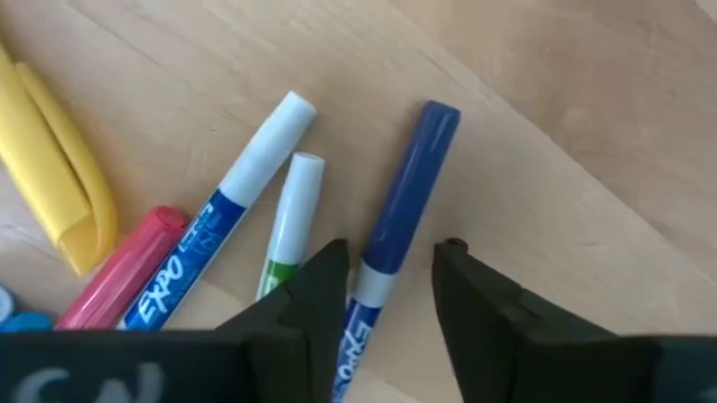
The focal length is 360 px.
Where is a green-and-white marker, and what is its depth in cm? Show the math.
Position in the image: (303, 185)
Edge pixels: (273, 224), (308, 233)
Span in pixels = sqrt((308 - 273)^2 + (233 - 224)^2) = 36 px
True span ≈ 1.0 cm
Depth = focal length * true span / span in pixels = 360 * 1.0 / 36 = 10.0 cm
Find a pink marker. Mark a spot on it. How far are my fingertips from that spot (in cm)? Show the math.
Where the fingertips would meet: pixel (396, 264), depth ≈ 10.9 cm
Pink marker: pixel (105, 298), depth ≈ 10.2 cm
Ahead = object depth - fingertip depth = 10.2 - 10.9 = -0.7 cm
Right of the fingertips ≈ -8.3 cm
Down from the fingertips ≈ 0.9 cm
Total distance = sqrt(ahead^2 + right^2 + down^2) = sqrt((-0.7)^2 + (-8.3)^2 + 0.9^2) = 8.4 cm
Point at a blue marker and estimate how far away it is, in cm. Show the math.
Position in the image: (384, 253)
Edge pixels: (369, 245), (403, 259)
Span in pixels = sqrt((403 - 369)^2 + (259 - 245)^2) = 37 px
True span ≈ 1.1 cm
Depth = focal length * true span / span in pixels = 360 * 1.1 / 37 = 10.7 cm
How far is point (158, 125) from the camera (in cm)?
9.9
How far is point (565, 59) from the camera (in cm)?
9.9
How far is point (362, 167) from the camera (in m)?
0.10
